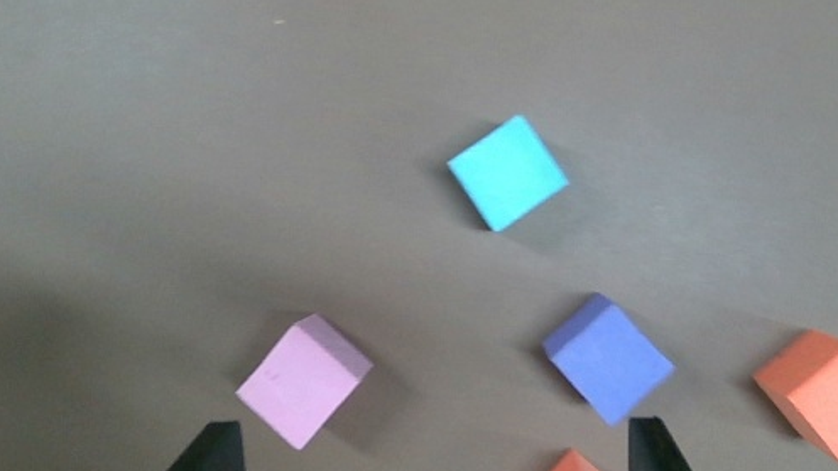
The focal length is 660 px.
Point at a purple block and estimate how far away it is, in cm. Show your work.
Pixel: (313, 367)
Endpoints: (271, 349), (337, 407)
Size in pixels = sqrt((337 - 271)**2 + (407 - 349)**2) = 88 px
Actual size ~ 6.0 cm
Depth = focal length * actual size / size in pixels = 660 * 6.0 / 88 = 45.0 cm
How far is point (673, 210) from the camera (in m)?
0.506
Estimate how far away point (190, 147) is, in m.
0.511
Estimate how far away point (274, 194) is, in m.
0.509
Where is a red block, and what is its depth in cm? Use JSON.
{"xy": [823, 384], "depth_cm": 43.8}
